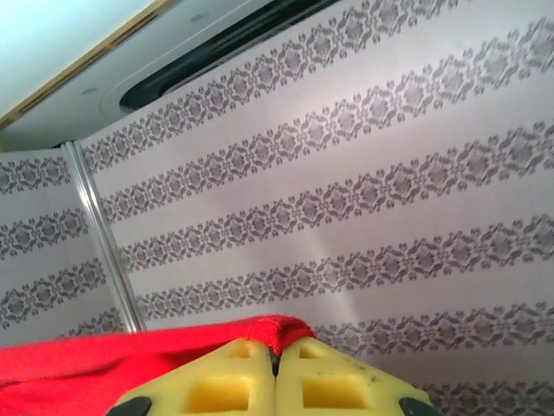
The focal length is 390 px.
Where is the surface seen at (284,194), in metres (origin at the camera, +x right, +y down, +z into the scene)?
(0.016, -0.026, 0.771)

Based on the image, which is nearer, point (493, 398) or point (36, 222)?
point (493, 398)

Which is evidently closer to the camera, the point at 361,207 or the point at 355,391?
the point at 355,391

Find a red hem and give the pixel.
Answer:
(279, 329)

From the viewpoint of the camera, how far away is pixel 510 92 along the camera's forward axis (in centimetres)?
56.8

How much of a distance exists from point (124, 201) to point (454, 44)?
783 mm

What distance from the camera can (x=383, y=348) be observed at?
2.447 ft

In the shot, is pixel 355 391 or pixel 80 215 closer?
pixel 355 391

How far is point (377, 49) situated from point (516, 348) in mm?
537

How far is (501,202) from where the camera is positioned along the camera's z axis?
23.76 inches

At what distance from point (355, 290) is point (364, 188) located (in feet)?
0.646

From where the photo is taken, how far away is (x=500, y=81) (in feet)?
1.871

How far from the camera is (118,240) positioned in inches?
39.67

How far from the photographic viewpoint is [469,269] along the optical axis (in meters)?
0.645

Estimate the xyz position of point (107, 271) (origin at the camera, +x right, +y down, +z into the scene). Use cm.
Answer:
(-43.5, 16.2, 100.1)

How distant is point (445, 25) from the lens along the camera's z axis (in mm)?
587

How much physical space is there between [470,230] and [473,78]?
0.774 feet

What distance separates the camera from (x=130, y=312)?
1010mm
